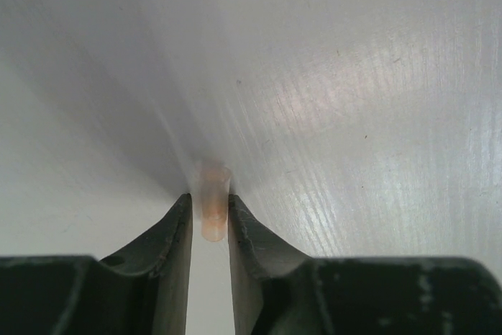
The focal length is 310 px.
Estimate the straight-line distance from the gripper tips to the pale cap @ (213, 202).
0.3 centimeters
